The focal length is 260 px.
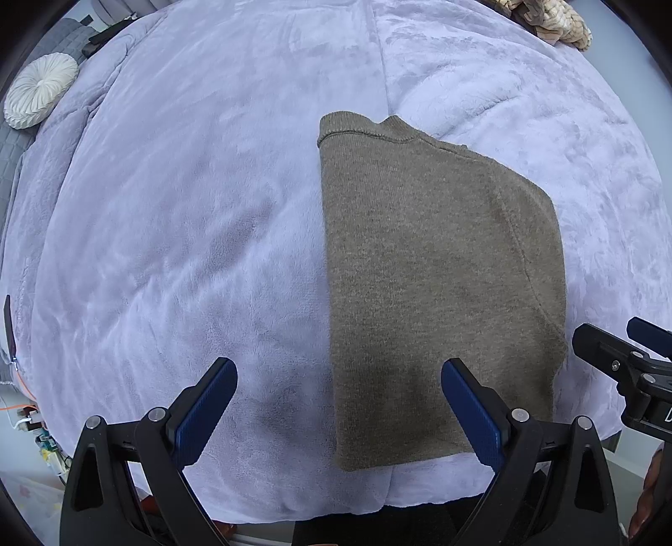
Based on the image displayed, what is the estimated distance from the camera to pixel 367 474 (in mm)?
187

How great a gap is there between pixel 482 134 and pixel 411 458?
0.337 meters

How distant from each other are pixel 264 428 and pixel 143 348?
5.75 inches

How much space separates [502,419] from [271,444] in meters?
0.198

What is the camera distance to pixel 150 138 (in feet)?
0.764

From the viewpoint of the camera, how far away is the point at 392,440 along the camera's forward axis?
0.169m

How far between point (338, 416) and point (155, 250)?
23.7 cm

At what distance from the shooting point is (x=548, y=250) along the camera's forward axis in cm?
18.2

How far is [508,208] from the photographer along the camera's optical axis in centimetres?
18.7

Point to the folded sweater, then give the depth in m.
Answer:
(441,273), 0.180 m

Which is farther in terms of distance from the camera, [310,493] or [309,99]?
[309,99]

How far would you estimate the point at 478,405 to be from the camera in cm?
7.3

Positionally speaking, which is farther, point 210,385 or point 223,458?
point 223,458

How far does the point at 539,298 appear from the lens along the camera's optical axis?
0.575 feet

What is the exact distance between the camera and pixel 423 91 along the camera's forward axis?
0.234 meters

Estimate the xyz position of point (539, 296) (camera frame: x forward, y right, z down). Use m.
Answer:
(0.176, 0.175, 0.010)

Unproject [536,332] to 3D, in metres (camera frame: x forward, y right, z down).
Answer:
(0.170, 0.169, 0.040)

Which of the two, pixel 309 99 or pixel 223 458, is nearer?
pixel 223 458
